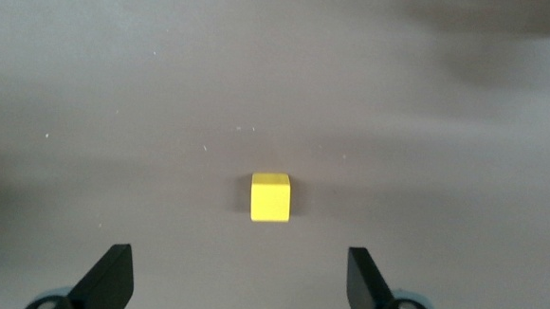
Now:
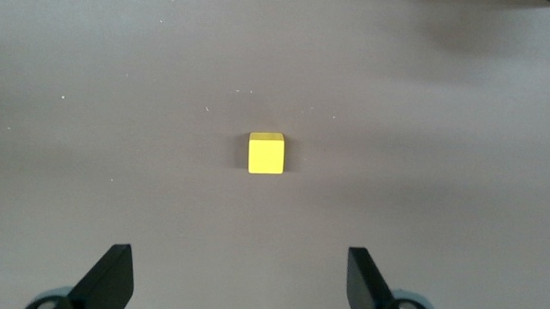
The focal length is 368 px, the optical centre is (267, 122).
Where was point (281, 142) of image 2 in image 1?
[286, 186]
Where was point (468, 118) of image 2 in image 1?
[492, 157]
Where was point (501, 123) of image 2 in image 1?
[528, 162]
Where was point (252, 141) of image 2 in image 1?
[255, 185]
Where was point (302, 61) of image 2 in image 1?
[309, 95]
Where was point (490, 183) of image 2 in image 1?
[517, 227]
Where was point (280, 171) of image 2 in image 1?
[285, 217]
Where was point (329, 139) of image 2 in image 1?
[339, 180]
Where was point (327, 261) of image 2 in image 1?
out of view
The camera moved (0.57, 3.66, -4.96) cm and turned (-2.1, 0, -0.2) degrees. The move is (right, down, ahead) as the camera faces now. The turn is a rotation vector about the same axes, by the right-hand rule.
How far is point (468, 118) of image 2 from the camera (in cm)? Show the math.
Same point in image 1: (492, 157)
Lens distortion: small
Without the rotation = (492, 157) rotated by (2.1, 0, 0.2) degrees = (491, 144)
Disparity in y = 144 − 118 = 26 px
Pixels from centre = 144 − 122 = 22 px
Depth = (focal length × move down − pixels from centre × move ahead) ÷ disparity = (368 × 3.66 − 22 × (-4.96)) ÷ 26 = (1346.88 − (-109.12)) ÷ 26 = 1456 ÷ 26 = 56.0 cm
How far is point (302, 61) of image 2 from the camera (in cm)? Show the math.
Same point in image 1: (309, 95)
Lens distortion: small
Without the rotation = (309, 95) rotated by (2.1, 0, 0.2) degrees = (309, 82)
Disparity in y = 82 − 61 = 21 px
Pixels from centre = 82 − 122 = -40 px
Depth = (focal length × move down − pixels from centre × move ahead) ÷ disparity = (368 × 3.66 − (-40) × (-4.96)) ÷ 21 = (1346.88 − 198.4) ÷ 21 = 1148.48 ÷ 21 = 54.7 cm
